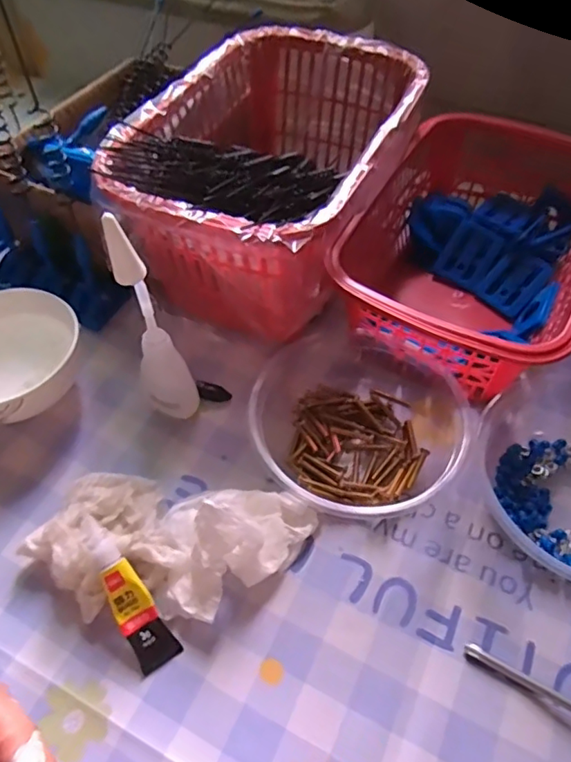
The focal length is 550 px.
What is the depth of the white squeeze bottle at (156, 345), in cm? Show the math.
Endpoints: (102, 215), (190, 418)
Physical size ~ 11.8 cm
Apparent size = sqrt((190 - 102)**2 + (418 - 215)**2) = 221 px
Depth = focal length * physical size / apparent size = 550 * 11.8 / 221 = 29.4 cm
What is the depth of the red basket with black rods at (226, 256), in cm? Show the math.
Endpoints: (324, 29), (178, 309)
Physical size ~ 22.1 cm
Apparent size = sqrt((324 - 178)**2 + (309 - 29)**2) = 316 px
Depth = focal length * physical size / apparent size = 550 * 22.1 / 316 = 38.5 cm
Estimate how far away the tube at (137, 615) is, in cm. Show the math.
Endpoints: (94, 548), (164, 665)
Physical size ~ 6.6 cm
Apparent size = sqrt((164 - 94)**2 + (665 - 548)**2) = 136 px
Depth = focal length * physical size / apparent size = 550 * 6.6 / 136 = 26.7 cm
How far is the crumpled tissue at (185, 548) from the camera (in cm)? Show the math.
Endpoints: (18, 548), (301, 548)
Physical size ~ 14.3 cm
Apparent size = 301 - 18 = 283 px
Depth = focal length * physical size / apparent size = 550 * 14.3 / 283 = 27.8 cm
